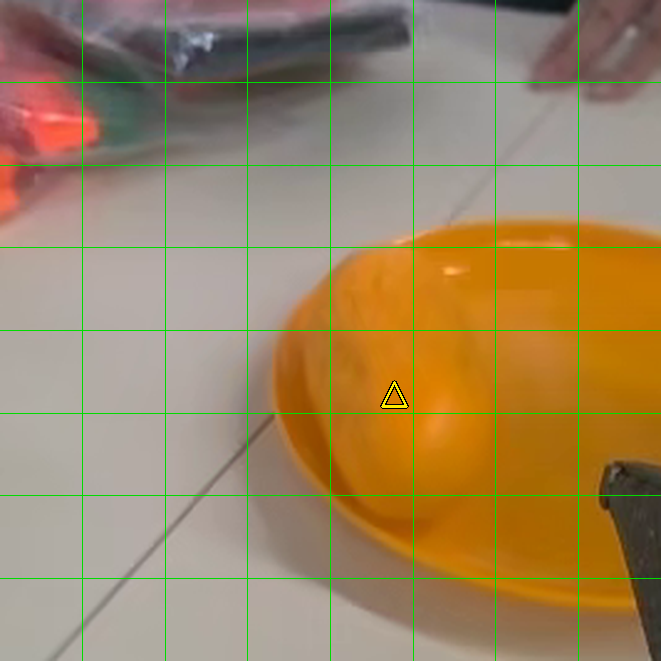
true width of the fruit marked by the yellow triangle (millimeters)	51
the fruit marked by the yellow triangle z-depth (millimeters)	285
